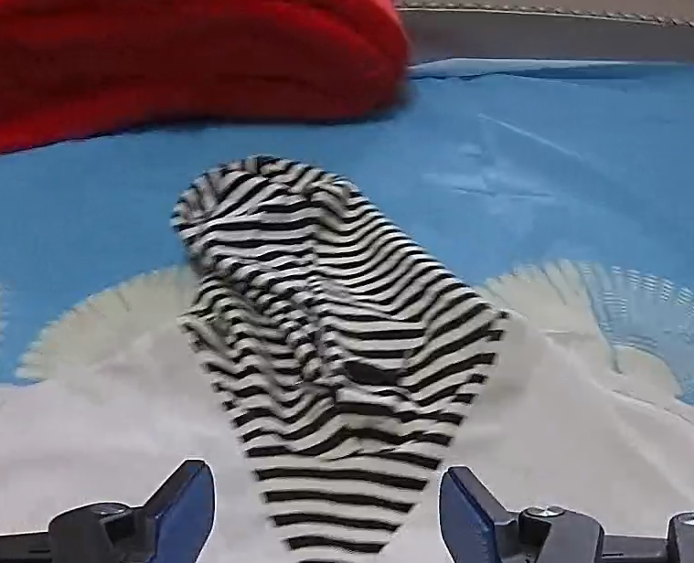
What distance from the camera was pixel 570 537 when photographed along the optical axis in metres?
0.09

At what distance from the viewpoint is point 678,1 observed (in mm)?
1101

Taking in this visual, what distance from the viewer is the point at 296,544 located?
0.33 m

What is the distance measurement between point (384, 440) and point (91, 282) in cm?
31.2

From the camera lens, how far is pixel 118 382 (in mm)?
440

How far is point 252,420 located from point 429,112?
0.51 metres

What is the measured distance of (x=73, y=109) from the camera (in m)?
0.78

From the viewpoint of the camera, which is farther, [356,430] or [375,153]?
[375,153]

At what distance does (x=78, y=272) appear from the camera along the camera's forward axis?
57.3cm

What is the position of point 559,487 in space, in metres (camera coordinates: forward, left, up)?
(0.347, -0.116, -0.111)

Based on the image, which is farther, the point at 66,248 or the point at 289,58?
the point at 289,58

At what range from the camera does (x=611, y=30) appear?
1058 mm

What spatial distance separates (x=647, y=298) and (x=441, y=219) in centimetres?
19.8

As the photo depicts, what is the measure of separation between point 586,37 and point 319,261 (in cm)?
76.0

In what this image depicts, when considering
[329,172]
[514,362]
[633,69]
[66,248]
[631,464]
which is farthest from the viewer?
[633,69]

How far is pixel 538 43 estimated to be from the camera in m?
0.99

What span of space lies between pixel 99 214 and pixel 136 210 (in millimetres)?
40

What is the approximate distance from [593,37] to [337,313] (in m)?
0.81

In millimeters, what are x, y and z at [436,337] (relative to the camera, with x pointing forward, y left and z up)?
(436, -58, -36)

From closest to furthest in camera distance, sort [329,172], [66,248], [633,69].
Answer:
1. [66,248]
2. [329,172]
3. [633,69]

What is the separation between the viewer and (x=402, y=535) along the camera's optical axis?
331 millimetres

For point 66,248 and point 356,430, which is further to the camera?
point 66,248

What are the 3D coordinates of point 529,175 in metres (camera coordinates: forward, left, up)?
(0.663, -0.183, 0.107)
